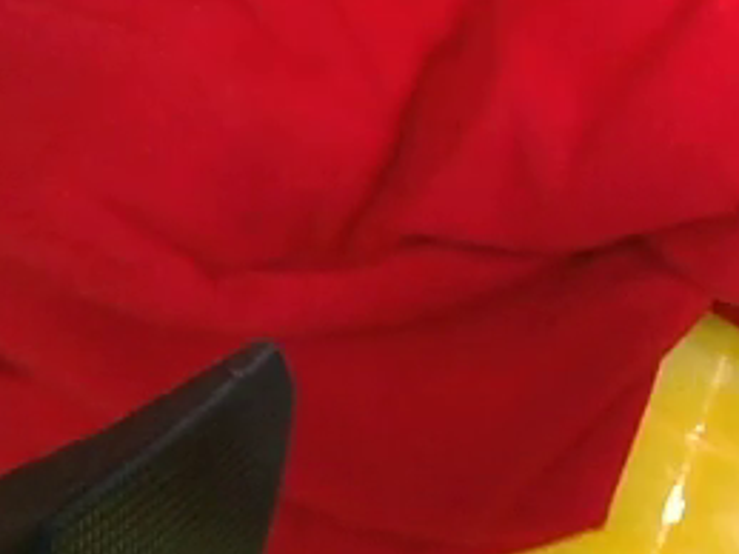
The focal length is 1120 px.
Would you say pixel 149,484 is behind pixel 380,301, depth-wise, from the camera's view? Answer: no
How much distance separates the camera from pixel 358,526, in cm? A rough figure will do. Answer: 19
Calculate the distance from pixel 149,484 to pixel 380,301. Report lengths in cm. A rough figure will do. Answer: 9
I'd like the distance from the camera to pixel 272,89. Report lengths in cm. A rough figure will do. Answer: 20
Depth to pixel 554,221, please. Report lengths in cm. A rough figure will do. Answer: 18
Pixel 506,461 is how far from the camera, in cm? A rough figure will do. Answer: 19
I want to know how far pixel 452,109 is from the camera. Report lengths in cm. A rough figure will do. Answer: 19
Give the 3D distance separating pixel 506,461 and pixel 358,526. Report lengths in cm. A rough figure will do. Answer: 3
